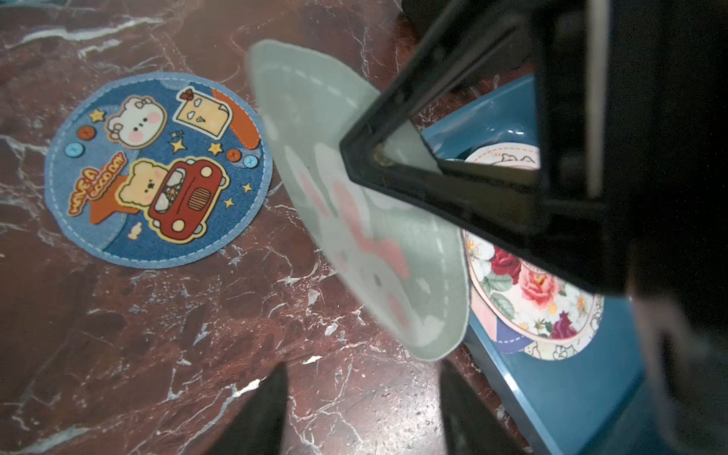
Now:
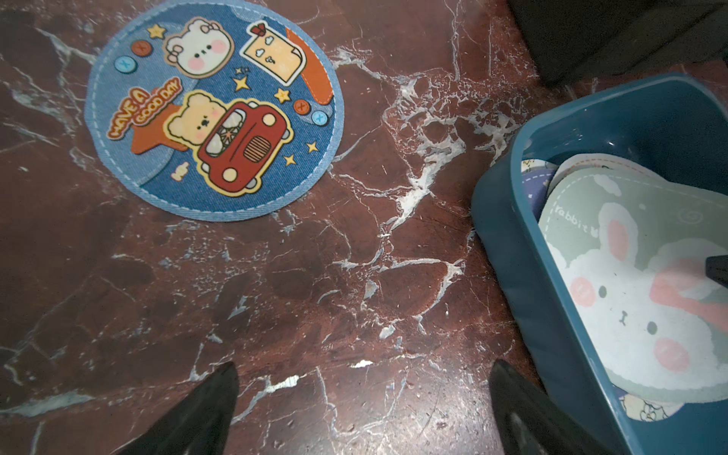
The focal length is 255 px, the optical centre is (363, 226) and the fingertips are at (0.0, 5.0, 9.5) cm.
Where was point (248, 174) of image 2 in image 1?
[194, 222]
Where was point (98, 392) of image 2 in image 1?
[92, 423]
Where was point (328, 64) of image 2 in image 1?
[252, 113]
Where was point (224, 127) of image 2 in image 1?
[168, 186]
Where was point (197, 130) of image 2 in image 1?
[145, 193]
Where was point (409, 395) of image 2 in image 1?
[356, 377]
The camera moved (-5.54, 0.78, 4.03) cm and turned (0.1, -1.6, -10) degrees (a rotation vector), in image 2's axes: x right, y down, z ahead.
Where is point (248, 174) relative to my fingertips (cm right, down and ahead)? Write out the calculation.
Match in image 1: (194, 222)
Lens distortion: small
With the camera's turn undone = (194, 222) rotated by (-0.1, 1.6, 10) degrees = (207, 194)
Disparity in x = 207 - 248 = -41 px
Pixels from centre = 207 - 363 = -156 px
Depth = (focal length × move right - pixels from centre × move ahead) / disparity = (255 × (-5.54) - (-156) × 4.03) / (-41) = (-1412.7 - (-628.68)) / (-41) = -784.02 / (-41) = 19.1 cm
Right of the camera ≈ -8.6 cm
Down from the camera ≈ -3.6 cm
From the fingertips = (right, down, depth) - fingertips = (-8.6, -3.6, 19.1) - (0.0, 5.0, 9.5) = (-8.6, -8.6, 9.6) cm
Between the fingers? no
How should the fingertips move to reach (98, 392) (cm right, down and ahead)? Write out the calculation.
Match in image 1: (92, 423)
Lens distortion: small, but non-square pixels can throw off triangulation
Estimated depth ≈ 14.8 cm
Right of the camera ≈ -15.4 cm
Down from the camera ≈ 9.1 cm
From the fingertips = (right, down, depth) - fingertips = (-15.4, 9.1, 14.8) - (0.0, 5.0, 9.5) = (-15.4, 4.1, 5.3) cm
Between the fingers? no
